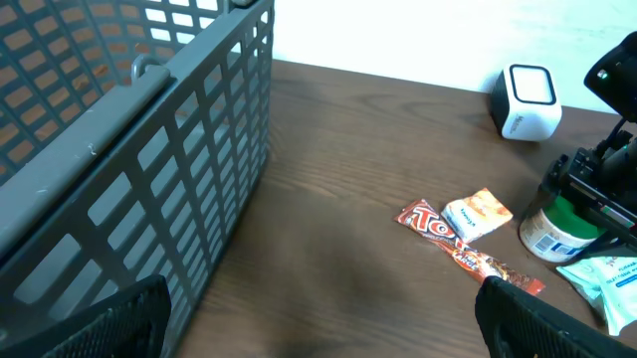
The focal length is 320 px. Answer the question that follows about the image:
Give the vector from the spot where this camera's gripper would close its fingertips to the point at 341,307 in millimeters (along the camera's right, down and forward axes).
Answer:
(24, 108, 260)

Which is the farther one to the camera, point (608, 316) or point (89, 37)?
point (89, 37)

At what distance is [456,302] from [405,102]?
0.378 m

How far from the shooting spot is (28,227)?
0.095 metres

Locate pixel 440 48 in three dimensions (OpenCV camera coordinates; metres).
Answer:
(0.227, -0.249, 0.610)

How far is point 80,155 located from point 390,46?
0.618 metres

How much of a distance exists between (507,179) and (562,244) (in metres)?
0.147

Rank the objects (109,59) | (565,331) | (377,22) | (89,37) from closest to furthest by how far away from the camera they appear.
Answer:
1. (565,331)
2. (89,37)
3. (109,59)
4. (377,22)

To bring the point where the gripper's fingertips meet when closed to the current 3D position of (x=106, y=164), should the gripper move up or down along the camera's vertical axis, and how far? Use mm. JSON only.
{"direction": "up", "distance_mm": 39}

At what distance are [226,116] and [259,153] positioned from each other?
14.6cm

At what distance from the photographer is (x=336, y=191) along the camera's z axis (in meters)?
0.462

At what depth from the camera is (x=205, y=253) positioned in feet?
1.003

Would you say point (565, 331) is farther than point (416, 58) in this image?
No

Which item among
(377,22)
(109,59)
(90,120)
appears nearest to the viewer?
(90,120)

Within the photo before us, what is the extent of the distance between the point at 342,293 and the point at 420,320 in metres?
0.088

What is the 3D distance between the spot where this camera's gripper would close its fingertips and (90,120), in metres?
0.103

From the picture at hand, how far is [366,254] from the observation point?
400mm

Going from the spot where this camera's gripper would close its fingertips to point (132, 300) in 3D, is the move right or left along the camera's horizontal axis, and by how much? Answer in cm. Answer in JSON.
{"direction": "left", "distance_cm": 4.7}

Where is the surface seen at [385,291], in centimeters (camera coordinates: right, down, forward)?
(7.4, 12.9, 37.0)

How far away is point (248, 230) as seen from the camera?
41.3cm

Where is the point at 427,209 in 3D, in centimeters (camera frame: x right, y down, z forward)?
(13.8, 3.9, 41.7)

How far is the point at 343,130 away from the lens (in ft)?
1.807

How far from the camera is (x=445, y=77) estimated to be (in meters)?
0.647

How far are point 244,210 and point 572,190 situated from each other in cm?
37.0

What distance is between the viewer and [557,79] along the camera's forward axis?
60.4 centimetres

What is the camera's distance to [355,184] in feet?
1.550

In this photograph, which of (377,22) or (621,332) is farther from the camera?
(377,22)
